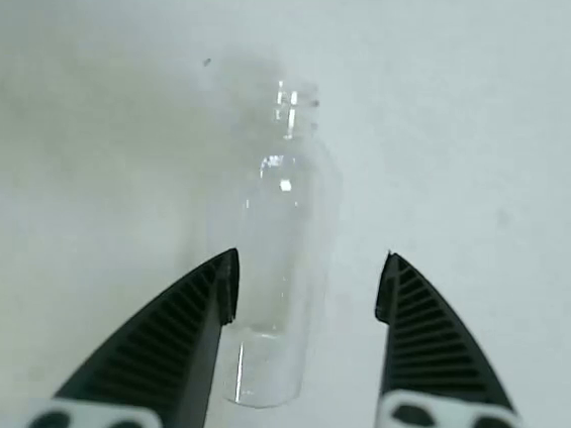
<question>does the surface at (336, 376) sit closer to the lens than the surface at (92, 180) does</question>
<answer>No.</answer>
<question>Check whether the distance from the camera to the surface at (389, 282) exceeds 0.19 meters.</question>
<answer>No.</answer>
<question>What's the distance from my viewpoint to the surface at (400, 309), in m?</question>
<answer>0.108 meters.</answer>
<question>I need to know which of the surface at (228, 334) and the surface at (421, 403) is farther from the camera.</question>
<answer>The surface at (228, 334).</answer>
